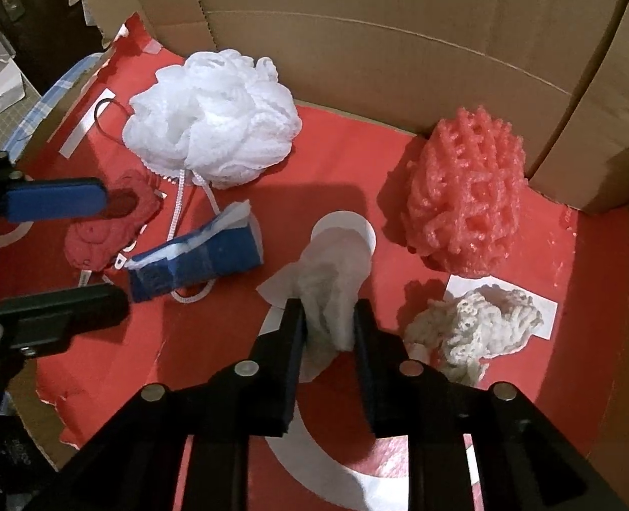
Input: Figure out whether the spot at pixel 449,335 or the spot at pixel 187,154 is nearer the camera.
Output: The spot at pixel 449,335
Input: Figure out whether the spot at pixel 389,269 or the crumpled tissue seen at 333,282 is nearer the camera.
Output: The crumpled tissue seen at 333,282
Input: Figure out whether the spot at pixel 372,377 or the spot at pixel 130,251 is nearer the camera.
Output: The spot at pixel 372,377
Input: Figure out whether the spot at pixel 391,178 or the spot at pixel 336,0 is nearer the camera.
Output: The spot at pixel 336,0
